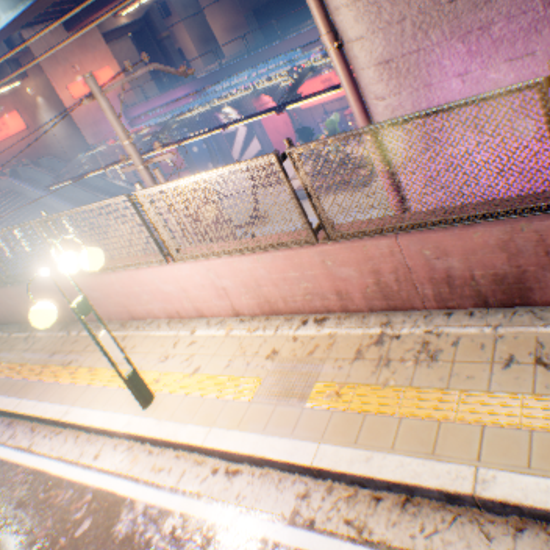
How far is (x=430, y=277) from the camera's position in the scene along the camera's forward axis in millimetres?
5387

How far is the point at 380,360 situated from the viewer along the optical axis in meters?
5.46

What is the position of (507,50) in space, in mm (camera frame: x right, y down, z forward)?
(2446, -2390, 5119)

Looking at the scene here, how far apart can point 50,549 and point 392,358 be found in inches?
162

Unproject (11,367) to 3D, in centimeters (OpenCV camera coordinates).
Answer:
(-488, 165, 933)

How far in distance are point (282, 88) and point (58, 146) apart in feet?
59.9

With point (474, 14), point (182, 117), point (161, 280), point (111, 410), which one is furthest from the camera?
point (182, 117)

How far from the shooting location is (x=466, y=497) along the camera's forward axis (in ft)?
13.3

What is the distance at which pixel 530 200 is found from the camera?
14.3ft

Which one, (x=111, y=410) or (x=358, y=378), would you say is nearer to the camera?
(x=358, y=378)

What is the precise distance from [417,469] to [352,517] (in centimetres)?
68

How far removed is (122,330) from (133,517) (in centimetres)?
364

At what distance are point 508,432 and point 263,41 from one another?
5354cm

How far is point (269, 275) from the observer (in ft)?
21.2

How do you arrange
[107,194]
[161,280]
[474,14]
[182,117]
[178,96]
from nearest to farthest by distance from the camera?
[474,14]
[161,280]
[182,117]
[178,96]
[107,194]

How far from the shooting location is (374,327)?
5.91m

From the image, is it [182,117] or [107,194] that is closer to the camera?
[182,117]

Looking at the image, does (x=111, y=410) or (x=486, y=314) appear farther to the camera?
(x=111, y=410)

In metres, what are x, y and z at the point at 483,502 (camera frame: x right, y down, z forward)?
(1.48, 1.59, 4.01)

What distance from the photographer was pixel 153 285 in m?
7.74

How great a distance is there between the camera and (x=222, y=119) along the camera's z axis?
109 feet

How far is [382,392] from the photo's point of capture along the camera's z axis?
5.11 m

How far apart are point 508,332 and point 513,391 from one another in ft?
2.33
